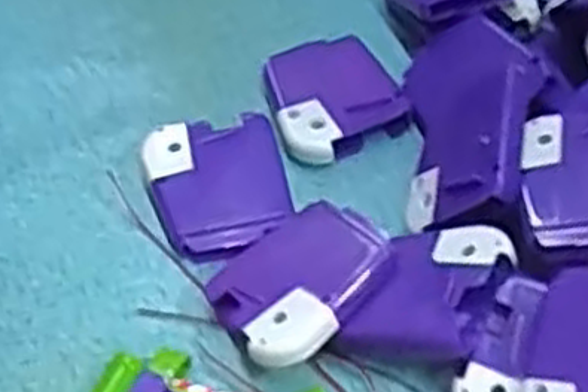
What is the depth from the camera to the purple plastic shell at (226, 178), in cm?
40.8
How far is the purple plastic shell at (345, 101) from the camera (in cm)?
44.0
